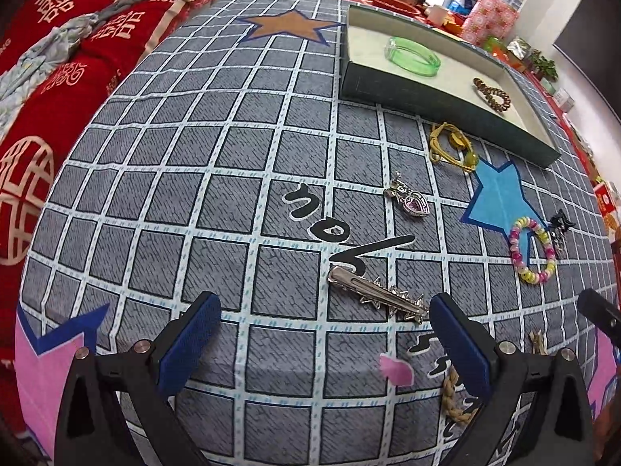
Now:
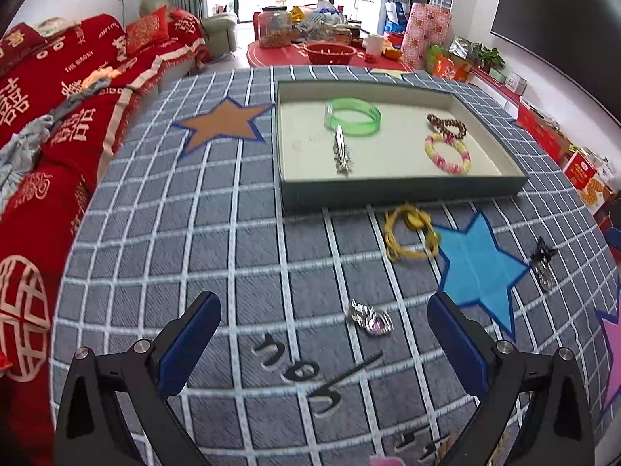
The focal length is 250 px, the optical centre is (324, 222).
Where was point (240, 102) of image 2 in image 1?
[307, 15]
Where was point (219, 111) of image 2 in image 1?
[286, 17]
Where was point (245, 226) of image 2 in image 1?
[300, 97]
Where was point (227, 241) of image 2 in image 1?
[280, 103]
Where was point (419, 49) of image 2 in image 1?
[478, 36]
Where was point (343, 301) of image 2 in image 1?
[384, 177]
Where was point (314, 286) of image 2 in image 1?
[360, 157]
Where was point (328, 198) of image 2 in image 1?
[385, 93]
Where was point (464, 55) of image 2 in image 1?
[520, 57]
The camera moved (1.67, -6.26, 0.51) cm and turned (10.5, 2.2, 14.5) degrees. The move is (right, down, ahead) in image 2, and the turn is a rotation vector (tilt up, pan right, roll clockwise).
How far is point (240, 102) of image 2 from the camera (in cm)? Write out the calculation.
Match in image 1: (307, 15)
Lens distortion: too large to triangulate
Depth ≈ 32.7 cm
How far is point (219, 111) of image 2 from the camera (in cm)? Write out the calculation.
Match in image 1: (286, 17)
Lens distortion: too large to triangulate
Depth ≈ 30.9 cm
